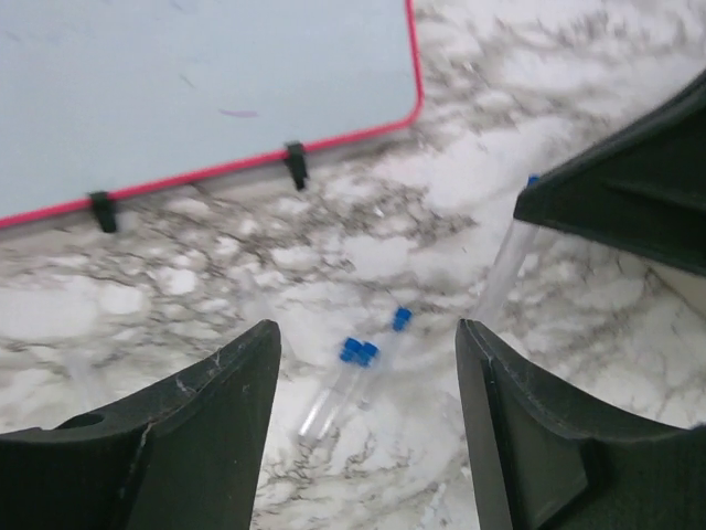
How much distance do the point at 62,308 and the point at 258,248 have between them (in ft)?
0.488

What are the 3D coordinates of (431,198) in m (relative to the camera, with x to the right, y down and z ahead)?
(0.073, -0.061, 0.434)

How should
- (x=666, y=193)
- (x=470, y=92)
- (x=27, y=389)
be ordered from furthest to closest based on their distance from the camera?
(x=470, y=92) → (x=27, y=389) → (x=666, y=193)

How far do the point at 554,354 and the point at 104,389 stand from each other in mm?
348

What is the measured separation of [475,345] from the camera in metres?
0.116

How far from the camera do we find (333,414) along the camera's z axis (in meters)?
0.357

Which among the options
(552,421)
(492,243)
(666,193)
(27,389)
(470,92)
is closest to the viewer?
(552,421)

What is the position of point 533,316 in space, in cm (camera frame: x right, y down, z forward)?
(15.6, 4.4, 39.9)

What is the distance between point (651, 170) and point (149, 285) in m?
0.347

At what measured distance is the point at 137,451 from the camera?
64 mm

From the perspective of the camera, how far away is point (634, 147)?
168mm

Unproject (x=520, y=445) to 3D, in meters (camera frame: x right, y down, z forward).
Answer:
(0.029, 0.031, 0.079)

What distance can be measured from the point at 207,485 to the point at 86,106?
1.129ft

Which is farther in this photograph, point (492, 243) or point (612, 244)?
point (492, 243)

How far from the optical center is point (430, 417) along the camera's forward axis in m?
0.362

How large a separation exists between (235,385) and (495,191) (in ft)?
1.269

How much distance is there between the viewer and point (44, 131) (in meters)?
0.352

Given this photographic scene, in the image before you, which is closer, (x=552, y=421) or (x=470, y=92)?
(x=552, y=421)

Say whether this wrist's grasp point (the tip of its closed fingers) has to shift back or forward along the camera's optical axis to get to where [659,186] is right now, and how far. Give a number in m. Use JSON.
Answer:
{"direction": "forward", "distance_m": 0.018}

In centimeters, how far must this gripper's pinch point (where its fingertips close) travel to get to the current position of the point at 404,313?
23.6

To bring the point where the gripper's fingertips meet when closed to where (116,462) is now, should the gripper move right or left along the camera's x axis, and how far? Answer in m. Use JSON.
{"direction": "left", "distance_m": 0.034}

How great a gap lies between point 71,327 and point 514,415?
0.369 m

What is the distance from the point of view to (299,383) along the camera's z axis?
36.4 centimetres

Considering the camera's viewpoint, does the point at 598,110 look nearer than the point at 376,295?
No

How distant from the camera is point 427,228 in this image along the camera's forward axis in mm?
422

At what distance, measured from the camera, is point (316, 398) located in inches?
14.21

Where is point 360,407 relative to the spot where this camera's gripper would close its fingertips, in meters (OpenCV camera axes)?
(0.000, 0.087, 0.212)
